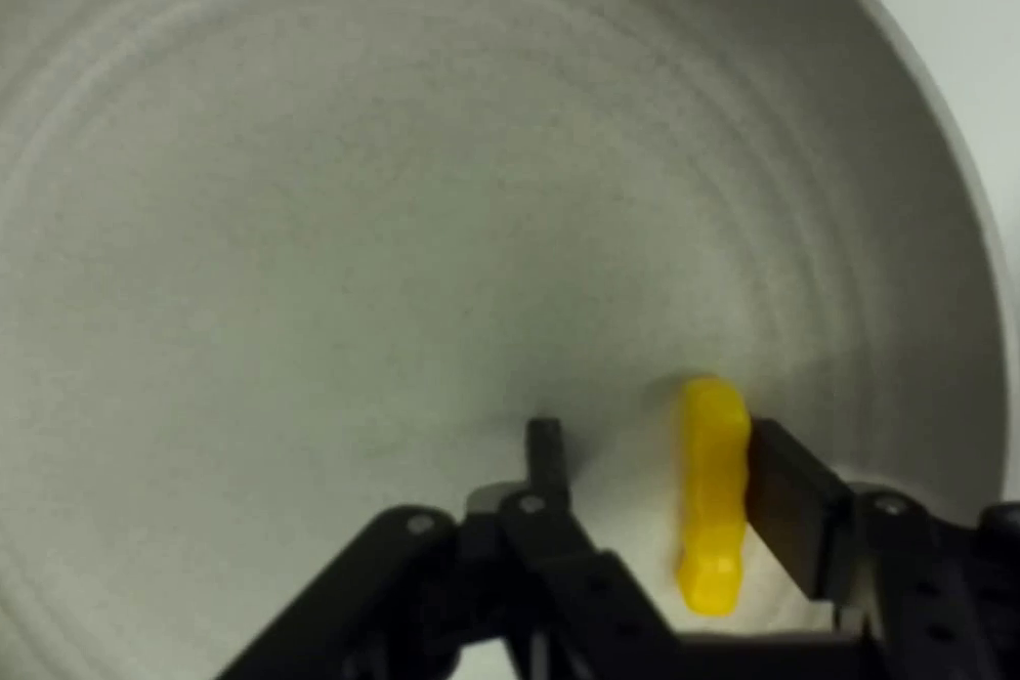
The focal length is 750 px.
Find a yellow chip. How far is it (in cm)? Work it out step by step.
Pixel: (713, 494)
Edges: (711, 616), (714, 377)
Apparent span = sqrt((714 - 711)^2 + (616 - 377)^2) = 239 px
Actual span ≈ 5.5 cm
Depth = focal length * actual span / apparent span = 750 * 5.5 / 239 = 17.3 cm
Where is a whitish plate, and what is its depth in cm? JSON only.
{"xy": [311, 255], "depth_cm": 17.1}
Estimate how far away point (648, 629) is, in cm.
9.0
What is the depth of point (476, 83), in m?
0.158
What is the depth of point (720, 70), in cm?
15.0
